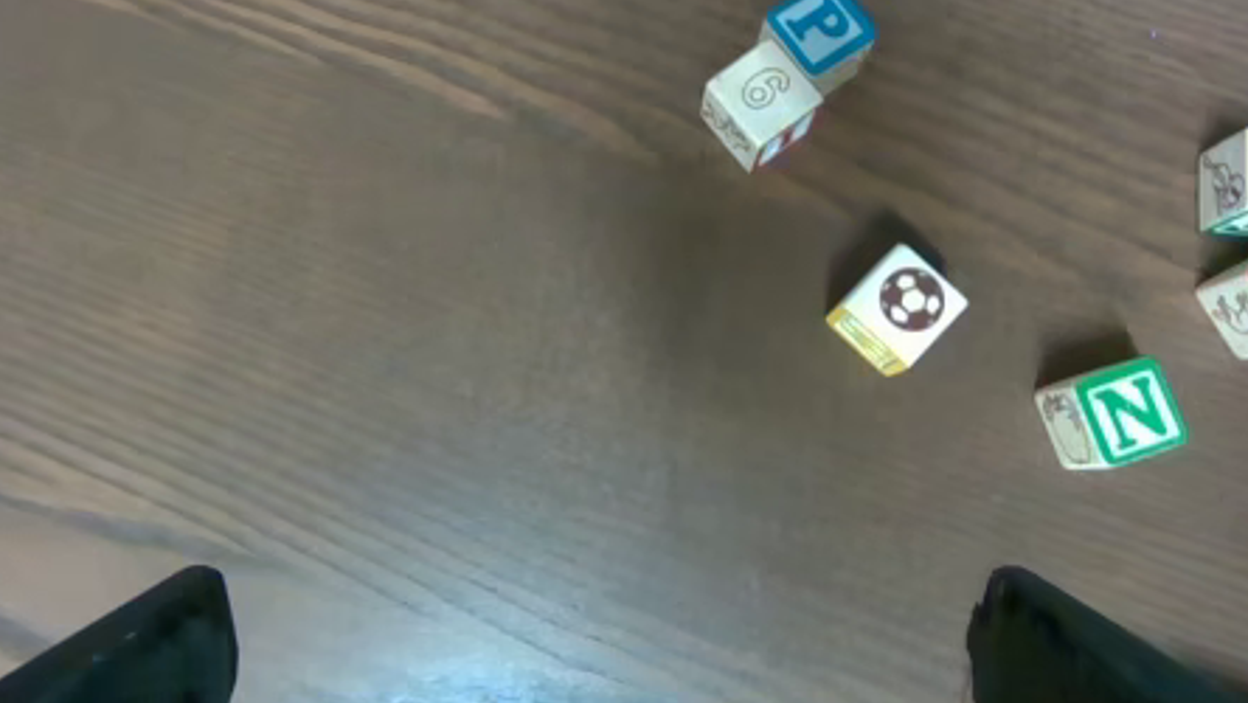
<question>If you numbered the green-lettered cube at (1114, 423) and the blue-lettered cube at (822, 29) from left to right, which would get number 1: the green-lettered cube at (1114, 423) or the blue-lettered cube at (822, 29)?</question>
<answer>The blue-lettered cube</answer>
<question>For a loop over y counting up from 0 in top-left-origin pixel coordinates, which is reached first, the green-lettered cube at (1114, 423) or the blue-lettered cube at (822, 29)?</question>
<answer>The blue-lettered cube</answer>
<question>Does a leftward nudge carry the blue-lettered cube at (822, 29) away from the centre or toward the centre of the image?</question>
<answer>Toward the centre</answer>
<question>Treating the image as a 2D array with row 0 at the bottom, is the blue-lettered cube at (822, 29) in a higher-numbered row than the green-lettered cube at (1114, 423)?</question>
<answer>Yes</answer>
